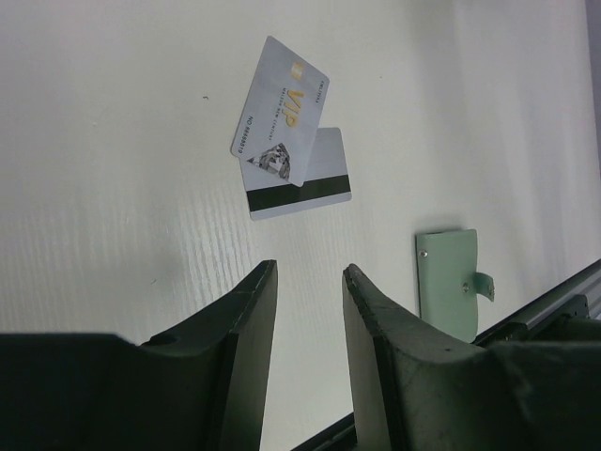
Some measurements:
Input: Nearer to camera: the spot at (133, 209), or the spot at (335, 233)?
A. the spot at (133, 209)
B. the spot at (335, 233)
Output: A
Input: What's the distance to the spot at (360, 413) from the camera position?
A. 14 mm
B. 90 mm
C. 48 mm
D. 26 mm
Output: B
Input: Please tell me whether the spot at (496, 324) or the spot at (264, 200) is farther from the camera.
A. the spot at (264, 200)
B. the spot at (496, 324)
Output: B
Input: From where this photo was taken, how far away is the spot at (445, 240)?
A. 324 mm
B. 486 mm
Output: A
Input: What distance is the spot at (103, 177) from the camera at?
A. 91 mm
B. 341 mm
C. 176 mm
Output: C
